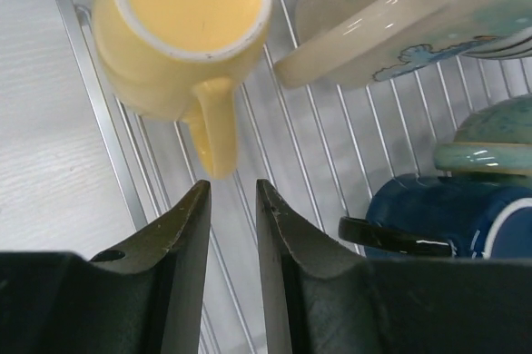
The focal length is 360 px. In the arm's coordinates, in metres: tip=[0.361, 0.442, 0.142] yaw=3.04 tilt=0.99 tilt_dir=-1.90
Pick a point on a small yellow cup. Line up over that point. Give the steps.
Small yellow cup: at (182, 4)
Where the gripper would land: (183, 178)
Error right in the image: about -0.027 m
Error up in the image: about 0.064 m
Image right, in the arm's axes = (cos(yaw), sin(yaw)) = (cos(3.04), sin(3.04)) = (-0.995, 0.101)
Image up, in the arm's axes = (-sin(yaw), cos(yaw)) = (-0.101, -0.995)
Move = error right * image right + error up * image up = -0.027 * (-0.995, 0.101) + 0.064 * (-0.101, -0.995) = (0.020, -0.066) m
Goal = tip + move = (0.361, 0.442) + (0.020, -0.066) = (0.381, 0.376) m
Distance to move = sqrt(0.020^2 + (-0.066)^2) = 0.069 m
Lined up to begin with (within 0.02 m)? 0.069 >= 0.02, so no
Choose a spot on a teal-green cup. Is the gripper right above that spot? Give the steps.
Teal-green cup: at (490, 149)
Where the gripper would land: (183, 178)
Error right in the image: about 0.173 m
Error up in the image: about 0.020 m
Image right, in the arm's axes = (cos(yaw), sin(yaw)) = (cos(3.04), sin(3.04)) = (-0.995, 0.101)
Image up, in the arm's axes = (-sin(yaw), cos(yaw)) = (-0.101, -0.995)
Move = error right * image right + error up * image up = 0.173 * (-0.995, 0.101) + 0.020 * (-0.101, -0.995) = (-0.174, -0.002) m
Goal = tip + move = (0.361, 0.442) + (-0.174, -0.002) = (0.187, 0.440) m
Distance to move = sqrt((-0.174)^2 + (-0.002)^2) = 0.174 m
Lined up (within 0.02 m)? 0.174 >= 0.02, so no
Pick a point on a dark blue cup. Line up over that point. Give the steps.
Dark blue cup: at (428, 217)
Where the gripper would land: (183, 178)
Error right in the image: about 0.129 m
Error up in the image: about -0.021 m
Image right, in the arm's axes = (cos(yaw), sin(yaw)) = (cos(3.04), sin(3.04)) = (-0.995, 0.101)
Image up, in the arm's axes = (-sin(yaw), cos(yaw)) = (-0.101, -0.995)
Move = error right * image right + error up * image up = 0.129 * (-0.995, 0.101) + (-0.021) * (-0.101, -0.995) = (-0.126, 0.034) m
Goal = tip + move = (0.361, 0.442) + (-0.126, 0.034) = (0.235, 0.476) m
Distance to move = sqrt((-0.126)^2 + 0.034^2) = 0.131 m
Lined up to begin with (within 0.02 m)? 0.131 >= 0.02, so no
